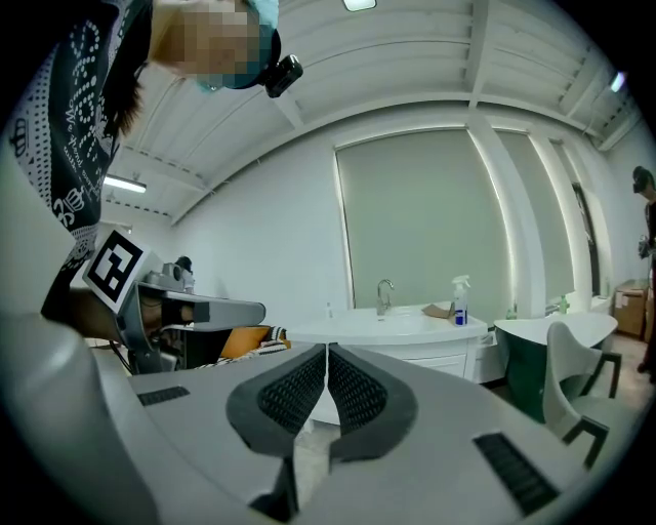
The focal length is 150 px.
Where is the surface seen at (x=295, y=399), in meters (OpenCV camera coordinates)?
(-0.019, 0.077, 0.072)

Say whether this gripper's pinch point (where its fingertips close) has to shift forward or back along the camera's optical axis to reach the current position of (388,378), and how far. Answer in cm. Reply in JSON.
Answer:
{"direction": "back", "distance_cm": 4.4}

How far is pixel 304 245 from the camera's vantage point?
4.584 feet

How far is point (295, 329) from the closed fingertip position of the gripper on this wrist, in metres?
0.843

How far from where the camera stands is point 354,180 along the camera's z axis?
1.434 m

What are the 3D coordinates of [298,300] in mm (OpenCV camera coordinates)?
(-276, 310, 1383)

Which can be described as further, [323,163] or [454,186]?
[323,163]

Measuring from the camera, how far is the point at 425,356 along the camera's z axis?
57.7 centimetres

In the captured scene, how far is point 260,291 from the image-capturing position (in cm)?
156.4

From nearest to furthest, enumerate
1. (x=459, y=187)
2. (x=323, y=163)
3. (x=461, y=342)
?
(x=461, y=342) < (x=459, y=187) < (x=323, y=163)

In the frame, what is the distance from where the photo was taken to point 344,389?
8.1cm

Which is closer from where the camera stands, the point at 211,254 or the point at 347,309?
the point at 347,309

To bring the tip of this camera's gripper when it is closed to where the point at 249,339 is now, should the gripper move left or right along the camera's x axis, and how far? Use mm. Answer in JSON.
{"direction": "left", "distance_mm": 698}

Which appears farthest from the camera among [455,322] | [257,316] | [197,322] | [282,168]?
[282,168]

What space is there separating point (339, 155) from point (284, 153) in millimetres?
701

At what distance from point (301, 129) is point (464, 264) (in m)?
2.120

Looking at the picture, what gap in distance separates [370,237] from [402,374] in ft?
4.489

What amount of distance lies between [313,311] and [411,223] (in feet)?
3.838

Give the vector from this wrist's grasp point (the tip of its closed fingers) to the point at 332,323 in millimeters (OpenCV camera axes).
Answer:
(35, 339, 927)

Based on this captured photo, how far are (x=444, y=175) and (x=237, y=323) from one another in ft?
5.867

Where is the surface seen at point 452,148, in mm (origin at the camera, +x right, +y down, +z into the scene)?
(1265, -1219, 1064)

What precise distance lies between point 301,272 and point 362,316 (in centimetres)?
66.1

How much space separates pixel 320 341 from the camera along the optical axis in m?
0.732

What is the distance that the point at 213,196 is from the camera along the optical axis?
2136mm

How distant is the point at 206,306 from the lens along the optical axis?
4.89 inches

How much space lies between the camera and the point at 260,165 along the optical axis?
5.719ft
